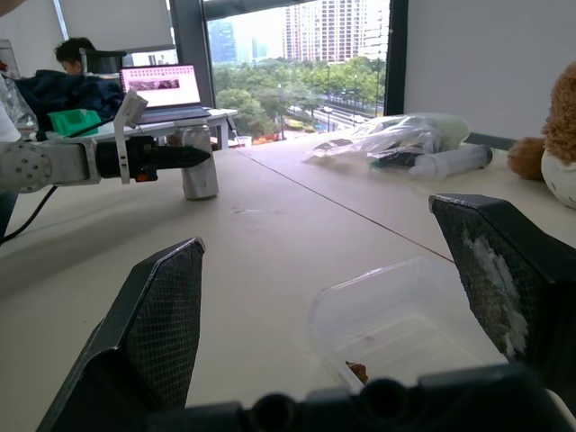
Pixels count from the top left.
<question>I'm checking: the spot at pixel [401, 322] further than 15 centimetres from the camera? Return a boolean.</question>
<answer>true</answer>
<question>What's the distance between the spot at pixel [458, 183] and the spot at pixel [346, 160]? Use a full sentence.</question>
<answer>Between the spot at pixel [458, 183] and the spot at pixel [346, 160], the distance is 21.5 centimetres.</answer>
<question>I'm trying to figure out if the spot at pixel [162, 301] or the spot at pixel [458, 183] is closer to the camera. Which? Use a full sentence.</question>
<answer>Of the spot at pixel [162, 301] and the spot at pixel [458, 183], the lower depth value goes to the spot at pixel [162, 301].</answer>
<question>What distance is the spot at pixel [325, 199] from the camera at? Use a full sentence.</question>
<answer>Relative to the camera, the spot at pixel [325, 199] sits at a depth of 52.4 centimetres.</answer>
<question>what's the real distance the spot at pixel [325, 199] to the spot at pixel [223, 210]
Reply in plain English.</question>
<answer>Straight-line distance, the spot at pixel [325, 199] to the spot at pixel [223, 210]: 14.8 centimetres.</answer>
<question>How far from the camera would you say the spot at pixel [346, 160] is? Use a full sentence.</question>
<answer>The distance between the lens and the spot at pixel [346, 160] is 69.8 centimetres.</answer>
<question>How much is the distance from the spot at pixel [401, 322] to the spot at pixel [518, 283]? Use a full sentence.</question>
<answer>Measured point to point, the spot at pixel [401, 322] and the spot at pixel [518, 283] are 22.4 centimetres apart.</answer>
